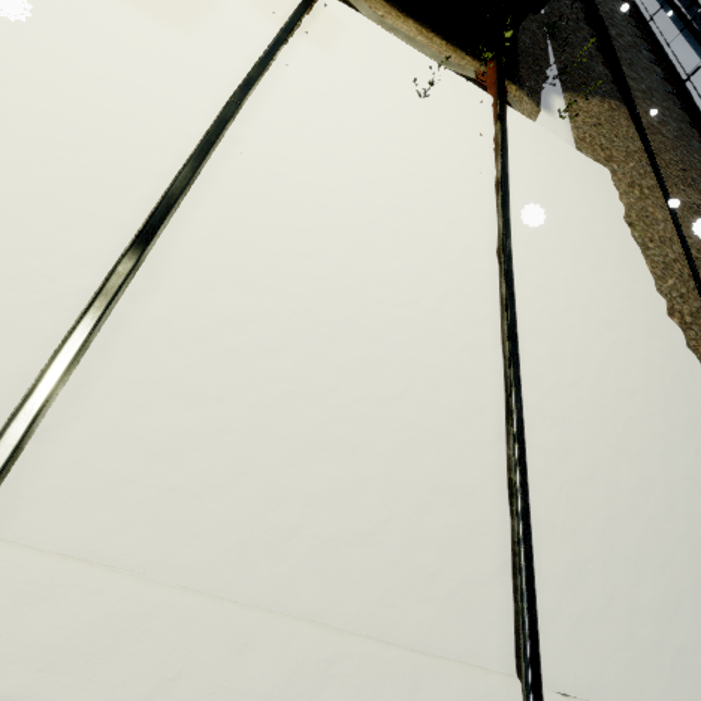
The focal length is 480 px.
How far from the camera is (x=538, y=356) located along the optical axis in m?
3.06

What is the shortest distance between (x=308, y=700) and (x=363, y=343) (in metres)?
1.45

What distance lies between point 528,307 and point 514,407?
37.6 inches

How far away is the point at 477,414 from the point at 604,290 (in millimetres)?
2030

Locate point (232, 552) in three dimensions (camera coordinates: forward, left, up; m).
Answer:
(1.84, 0.42, -0.71)

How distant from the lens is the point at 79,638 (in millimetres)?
1547

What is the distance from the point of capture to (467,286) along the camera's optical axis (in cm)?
311

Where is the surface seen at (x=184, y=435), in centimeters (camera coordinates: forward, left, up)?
(195, 64, -32)

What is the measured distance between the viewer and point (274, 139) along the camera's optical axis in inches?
118

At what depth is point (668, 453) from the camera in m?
3.16

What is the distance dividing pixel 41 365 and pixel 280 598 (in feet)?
4.01

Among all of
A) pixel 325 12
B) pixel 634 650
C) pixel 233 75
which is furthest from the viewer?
pixel 325 12

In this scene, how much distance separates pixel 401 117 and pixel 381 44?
114cm

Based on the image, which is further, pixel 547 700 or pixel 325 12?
pixel 325 12

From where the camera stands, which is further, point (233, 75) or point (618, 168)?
point (618, 168)

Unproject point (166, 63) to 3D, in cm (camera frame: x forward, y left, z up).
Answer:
(292, 116, 183)

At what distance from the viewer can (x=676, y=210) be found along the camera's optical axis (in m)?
5.32

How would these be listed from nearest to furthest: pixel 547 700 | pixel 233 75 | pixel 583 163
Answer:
pixel 547 700
pixel 233 75
pixel 583 163

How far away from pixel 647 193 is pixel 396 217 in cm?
384

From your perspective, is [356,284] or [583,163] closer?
[356,284]

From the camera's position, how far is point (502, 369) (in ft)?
9.41

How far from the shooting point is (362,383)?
240 centimetres

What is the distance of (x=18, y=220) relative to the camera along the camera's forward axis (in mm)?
2076
